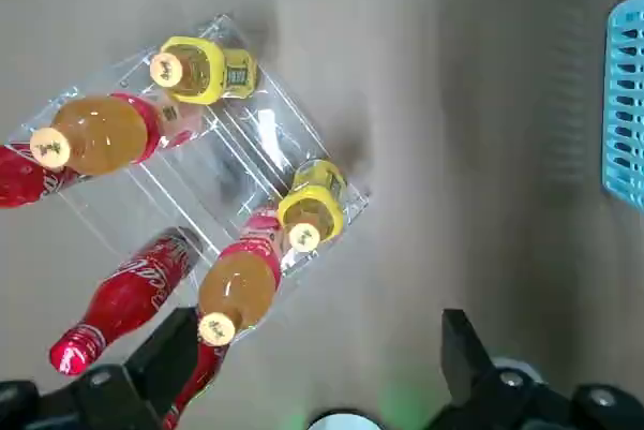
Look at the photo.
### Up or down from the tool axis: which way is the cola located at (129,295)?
Down.

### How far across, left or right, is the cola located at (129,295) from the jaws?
Left 0.169 m.

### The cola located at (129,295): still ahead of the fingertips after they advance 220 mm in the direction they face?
No.

